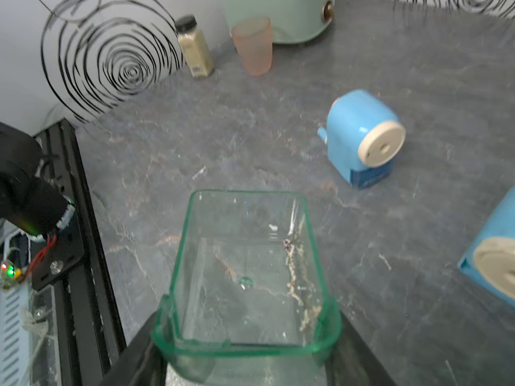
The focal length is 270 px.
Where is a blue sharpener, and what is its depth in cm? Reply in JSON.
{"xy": [363, 136], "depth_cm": 26.6}
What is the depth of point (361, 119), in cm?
27.2
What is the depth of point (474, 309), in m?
0.220
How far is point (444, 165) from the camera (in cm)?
30.7
